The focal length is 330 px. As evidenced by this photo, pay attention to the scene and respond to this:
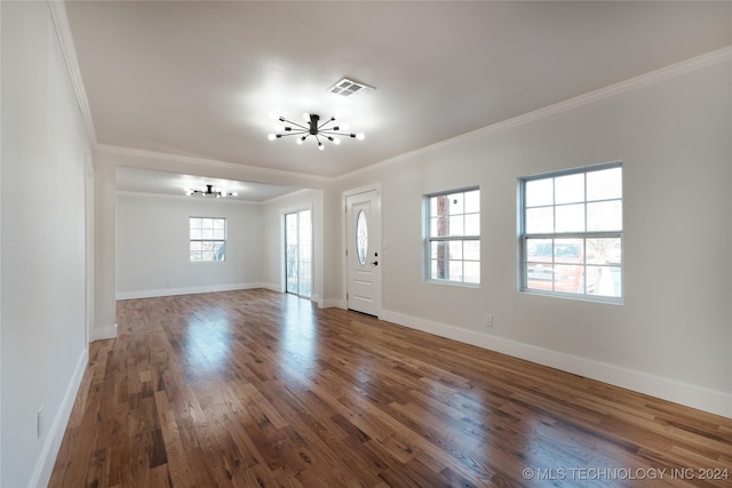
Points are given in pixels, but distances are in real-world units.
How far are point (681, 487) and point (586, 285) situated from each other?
5.79 feet

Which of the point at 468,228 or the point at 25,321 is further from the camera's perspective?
the point at 468,228

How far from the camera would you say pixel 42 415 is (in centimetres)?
169

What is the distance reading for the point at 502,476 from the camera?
68.2 inches

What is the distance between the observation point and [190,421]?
2.29 metres

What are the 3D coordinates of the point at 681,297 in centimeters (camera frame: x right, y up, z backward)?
(241, -41, -252)

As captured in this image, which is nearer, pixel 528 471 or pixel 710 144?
pixel 528 471

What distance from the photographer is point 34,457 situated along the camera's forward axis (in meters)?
1.53

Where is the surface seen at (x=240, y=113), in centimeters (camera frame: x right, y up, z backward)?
(-126, 131, -331)

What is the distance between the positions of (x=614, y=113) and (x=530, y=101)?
27.2 inches

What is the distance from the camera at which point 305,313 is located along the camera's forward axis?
5.85 metres

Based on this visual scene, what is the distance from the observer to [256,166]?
544 cm

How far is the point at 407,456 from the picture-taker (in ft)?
6.18

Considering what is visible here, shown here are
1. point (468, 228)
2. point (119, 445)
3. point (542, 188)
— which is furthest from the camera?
point (468, 228)

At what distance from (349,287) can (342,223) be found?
47.9 inches

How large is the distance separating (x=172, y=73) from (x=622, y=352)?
4.31 m

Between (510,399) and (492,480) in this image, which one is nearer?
(492,480)

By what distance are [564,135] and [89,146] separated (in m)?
5.23

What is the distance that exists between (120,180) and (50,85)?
17.0 feet

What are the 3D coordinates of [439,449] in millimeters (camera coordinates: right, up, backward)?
(436, -1216, -1947)

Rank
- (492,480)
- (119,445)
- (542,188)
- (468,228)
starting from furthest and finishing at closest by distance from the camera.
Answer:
(468,228)
(542,188)
(119,445)
(492,480)

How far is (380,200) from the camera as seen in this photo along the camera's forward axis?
5328 mm

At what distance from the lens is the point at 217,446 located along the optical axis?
1998 mm
